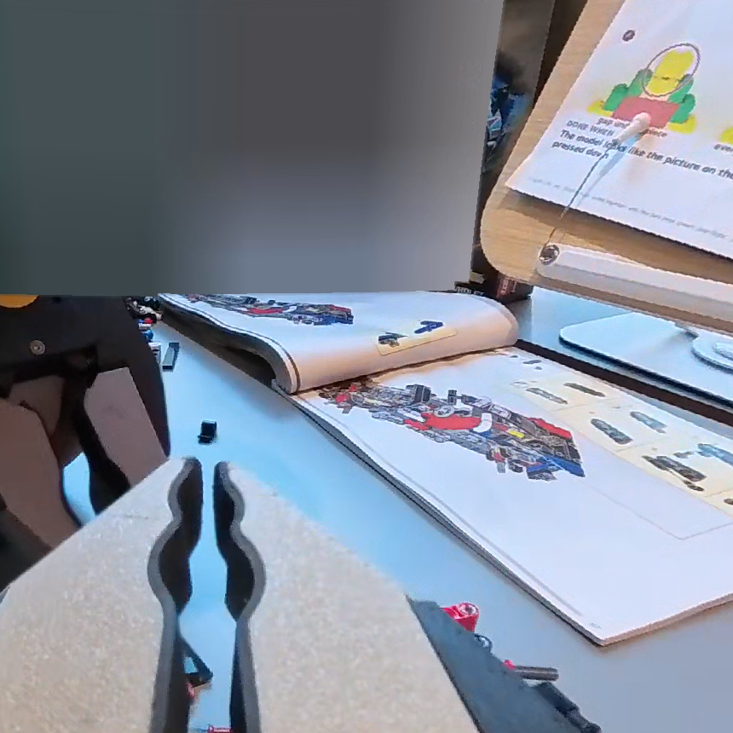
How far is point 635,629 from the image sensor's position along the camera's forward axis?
0.273m

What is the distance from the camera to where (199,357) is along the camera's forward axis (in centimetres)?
50.9

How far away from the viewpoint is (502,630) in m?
0.267

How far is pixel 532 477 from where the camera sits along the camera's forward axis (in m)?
0.377

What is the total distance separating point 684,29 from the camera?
0.526 metres
